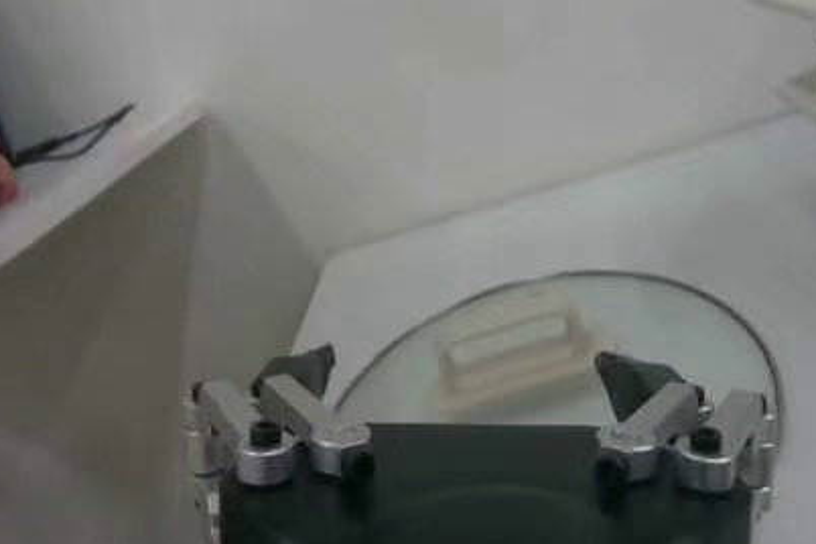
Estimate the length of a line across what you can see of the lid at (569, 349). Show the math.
True span ≈ 26.2 cm
Edges: (386, 349), (766, 349)
Apparent span = 766 - 386 = 380 px
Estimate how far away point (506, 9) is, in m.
0.62
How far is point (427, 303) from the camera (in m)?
0.56
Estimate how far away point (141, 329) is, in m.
0.78
